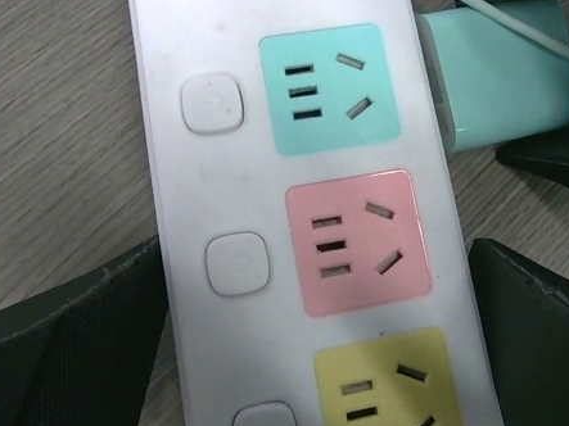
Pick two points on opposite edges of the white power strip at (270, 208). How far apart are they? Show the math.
Actual span ≈ 7.3 cm
Edges: (158, 224), (449, 184)
Apparent span = √((449 − 158)² + (224 − 184)²) = 294 px
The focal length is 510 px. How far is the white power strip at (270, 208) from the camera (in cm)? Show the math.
Distance = focal length × actual span / apparent span = 510 × 7.3 / 294 = 12.7 cm
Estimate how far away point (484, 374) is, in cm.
12.5
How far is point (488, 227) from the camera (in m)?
0.166
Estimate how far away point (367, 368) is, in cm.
12.1
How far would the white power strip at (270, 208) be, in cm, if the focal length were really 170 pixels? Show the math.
Distance = focal length × actual span / apparent span = 170 × 7.3 / 294 = 4.2 cm
